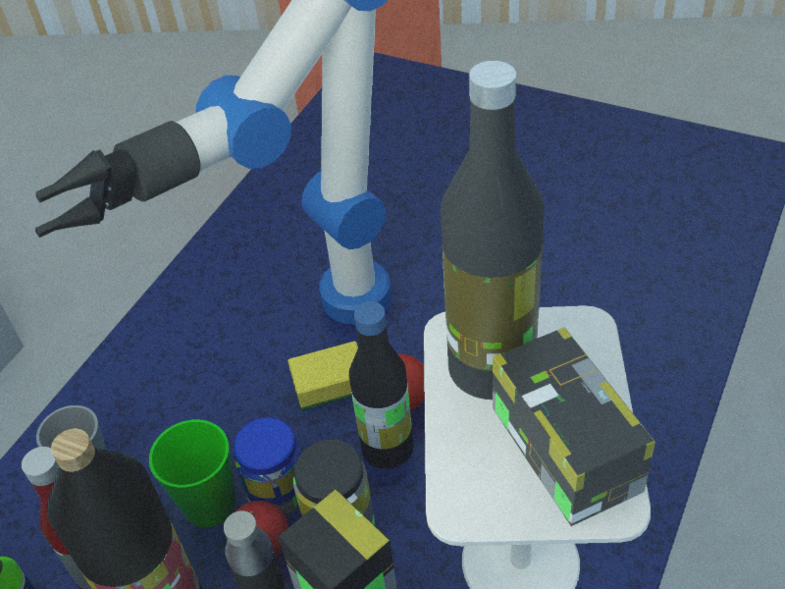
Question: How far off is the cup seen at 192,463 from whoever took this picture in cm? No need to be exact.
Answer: 108 cm

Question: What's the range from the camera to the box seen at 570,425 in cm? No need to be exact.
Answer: 72 cm

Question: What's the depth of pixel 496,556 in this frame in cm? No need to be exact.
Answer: 101 cm

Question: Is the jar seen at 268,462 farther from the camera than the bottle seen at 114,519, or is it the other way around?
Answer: the jar

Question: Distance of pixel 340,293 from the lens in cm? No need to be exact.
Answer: 124 cm

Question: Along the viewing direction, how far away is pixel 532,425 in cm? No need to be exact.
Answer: 74 cm

